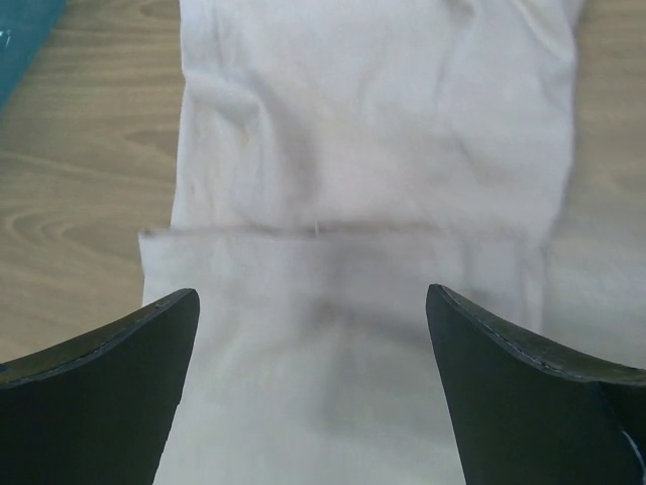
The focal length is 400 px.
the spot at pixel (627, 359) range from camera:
17.6 centimeters
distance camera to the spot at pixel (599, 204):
18.3 centimeters
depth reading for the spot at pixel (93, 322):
27.7 centimeters
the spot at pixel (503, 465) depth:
8.8 centimeters
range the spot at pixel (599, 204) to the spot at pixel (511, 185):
3.9 centimeters
